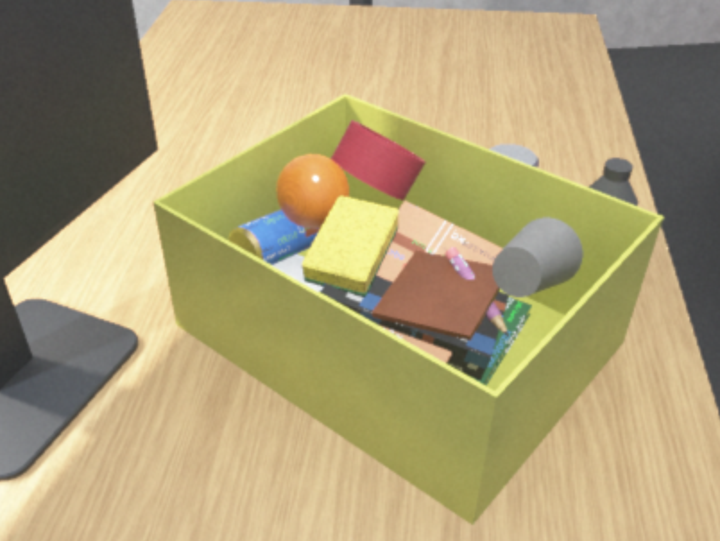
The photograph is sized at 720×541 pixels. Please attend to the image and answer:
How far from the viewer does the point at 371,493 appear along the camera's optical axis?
0.72m

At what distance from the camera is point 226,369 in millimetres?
842

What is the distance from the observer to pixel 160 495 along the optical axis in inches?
28.28

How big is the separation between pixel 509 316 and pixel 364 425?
0.791 ft

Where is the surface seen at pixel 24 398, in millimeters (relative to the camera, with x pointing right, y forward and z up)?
(-344, 792, -131)

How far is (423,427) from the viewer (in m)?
0.68

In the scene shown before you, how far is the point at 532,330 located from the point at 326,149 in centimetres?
33.0

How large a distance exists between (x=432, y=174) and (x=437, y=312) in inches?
10.03

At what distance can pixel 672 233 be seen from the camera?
7.241ft

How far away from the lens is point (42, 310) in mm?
895

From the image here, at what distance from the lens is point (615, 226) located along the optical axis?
810mm

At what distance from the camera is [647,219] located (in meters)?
0.78

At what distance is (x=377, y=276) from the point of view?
2.599ft

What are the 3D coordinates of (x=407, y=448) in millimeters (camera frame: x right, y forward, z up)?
(42, 708, -160)

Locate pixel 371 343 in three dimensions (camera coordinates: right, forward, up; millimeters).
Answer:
(10, 663, -61)

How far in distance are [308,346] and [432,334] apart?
0.12 metres
